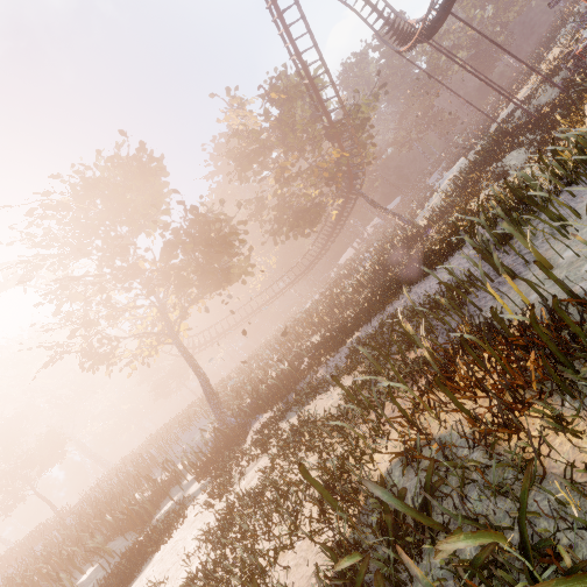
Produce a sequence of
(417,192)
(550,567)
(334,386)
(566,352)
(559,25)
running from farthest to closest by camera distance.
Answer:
(417,192)
(559,25)
(334,386)
(566,352)
(550,567)

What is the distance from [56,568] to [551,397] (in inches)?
823

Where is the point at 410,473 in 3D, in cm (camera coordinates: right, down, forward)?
(142, 215, 458)

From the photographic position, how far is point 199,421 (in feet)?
92.6

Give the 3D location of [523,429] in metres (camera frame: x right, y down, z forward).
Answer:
(2.08, 1.21, 3.35)

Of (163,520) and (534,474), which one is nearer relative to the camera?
(534,474)

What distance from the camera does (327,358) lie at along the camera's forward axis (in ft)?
49.1

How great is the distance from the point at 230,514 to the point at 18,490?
1826 inches

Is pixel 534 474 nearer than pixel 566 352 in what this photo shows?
Yes

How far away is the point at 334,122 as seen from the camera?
27.9 metres

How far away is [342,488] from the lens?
517 centimetres

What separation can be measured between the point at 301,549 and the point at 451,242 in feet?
34.7

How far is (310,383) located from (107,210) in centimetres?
1323

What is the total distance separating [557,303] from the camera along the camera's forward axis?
3.38 meters

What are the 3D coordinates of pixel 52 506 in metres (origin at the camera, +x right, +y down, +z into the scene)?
(-23.33, 20.55, 39.33)

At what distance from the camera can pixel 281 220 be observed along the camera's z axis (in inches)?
1324

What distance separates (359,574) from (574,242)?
5556 mm

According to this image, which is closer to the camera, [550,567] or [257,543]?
[550,567]

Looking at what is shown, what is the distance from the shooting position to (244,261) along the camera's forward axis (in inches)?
836

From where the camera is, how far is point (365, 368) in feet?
30.0

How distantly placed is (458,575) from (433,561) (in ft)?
1.61

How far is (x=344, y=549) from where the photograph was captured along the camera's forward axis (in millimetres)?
4110

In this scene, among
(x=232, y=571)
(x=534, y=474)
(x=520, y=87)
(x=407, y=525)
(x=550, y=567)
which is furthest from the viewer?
(x=520, y=87)
